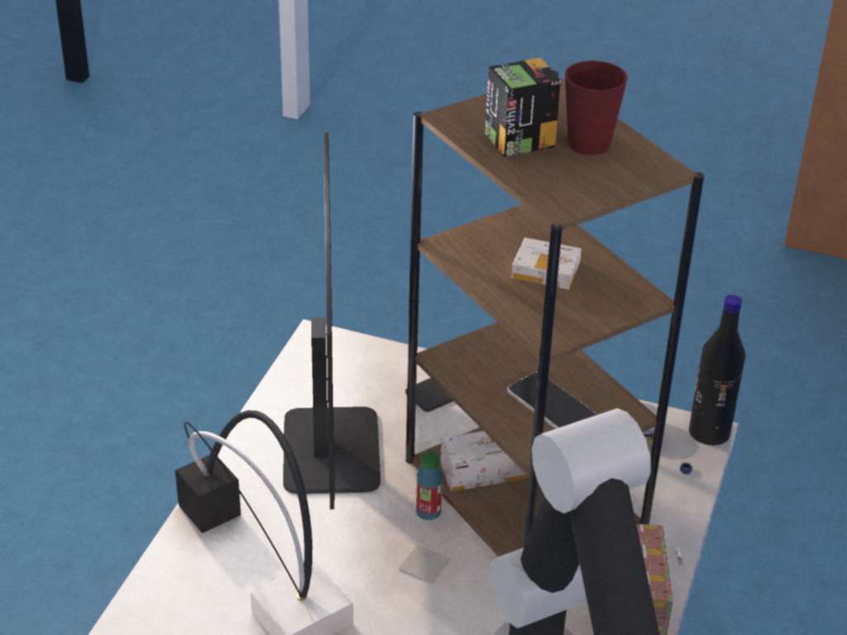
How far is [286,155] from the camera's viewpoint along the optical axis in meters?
5.32

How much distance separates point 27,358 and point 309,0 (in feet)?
7.83

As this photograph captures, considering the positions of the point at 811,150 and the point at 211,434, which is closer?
the point at 211,434

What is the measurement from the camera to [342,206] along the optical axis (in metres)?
5.08

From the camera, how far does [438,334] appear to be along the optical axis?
4557mm

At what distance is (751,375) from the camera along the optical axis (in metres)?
4.44

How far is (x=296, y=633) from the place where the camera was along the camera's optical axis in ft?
7.83

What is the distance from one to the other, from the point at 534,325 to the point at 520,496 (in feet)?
1.57

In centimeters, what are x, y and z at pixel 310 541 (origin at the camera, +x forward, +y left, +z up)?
(242.5, 17.6, -34.9)

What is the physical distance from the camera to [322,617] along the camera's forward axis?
2411 millimetres

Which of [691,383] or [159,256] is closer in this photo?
[691,383]

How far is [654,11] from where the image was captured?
624.1 cm

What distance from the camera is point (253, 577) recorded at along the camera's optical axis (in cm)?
253.8

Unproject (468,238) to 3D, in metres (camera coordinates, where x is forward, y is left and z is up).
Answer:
(2.487, -0.072, 0.126)

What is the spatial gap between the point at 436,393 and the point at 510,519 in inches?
13.87

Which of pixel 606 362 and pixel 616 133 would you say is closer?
pixel 616 133

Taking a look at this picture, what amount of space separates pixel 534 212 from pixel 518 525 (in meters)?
0.69
